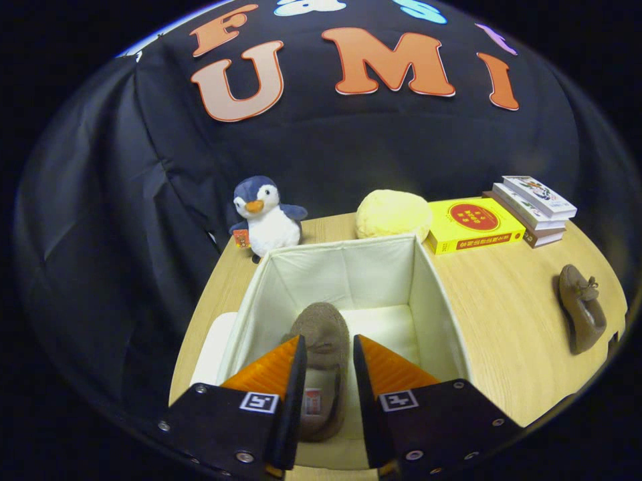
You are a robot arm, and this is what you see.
> I'm wondering how far the point at x=374, y=331 is from the point at x=489, y=343. [cm] Number only.
19.0
> Would the point at x=214, y=196 be more than 40 cm from the camera in this shot? Yes or no?
yes
> Now find how far the point at x=266, y=380 is from the point at x=435, y=169. [cm] Number only.
72.3
> Distance between the point at x=392, y=147 and the point at x=238, y=145 please
[cm] Number only.
47.5
> Does the camera see the point at x=266, y=380 at a greater distance than the point at x=489, y=343? Yes or no?
no
> What's the depth to the point at x=392, y=147 in cm? Number only.
56.8
